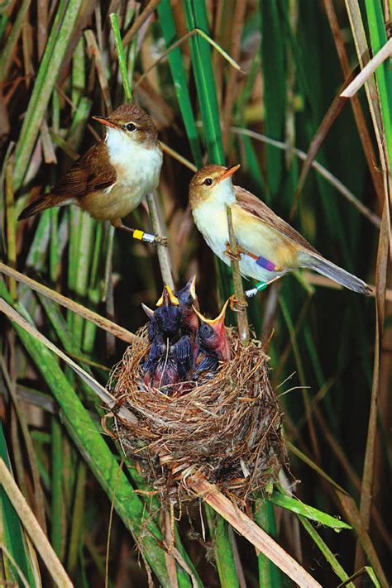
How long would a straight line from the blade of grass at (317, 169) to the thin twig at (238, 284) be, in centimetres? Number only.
13.3
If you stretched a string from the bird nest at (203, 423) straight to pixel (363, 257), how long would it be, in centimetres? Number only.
25.6
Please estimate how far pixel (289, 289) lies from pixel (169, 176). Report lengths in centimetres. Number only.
11.6
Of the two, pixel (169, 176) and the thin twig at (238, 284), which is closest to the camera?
thin twig at (238, 284)
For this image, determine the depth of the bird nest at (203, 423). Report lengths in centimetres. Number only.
61.7
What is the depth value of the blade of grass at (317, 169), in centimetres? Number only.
70.3
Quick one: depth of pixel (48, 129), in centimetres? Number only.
72.0
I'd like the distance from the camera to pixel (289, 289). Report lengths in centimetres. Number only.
75.8
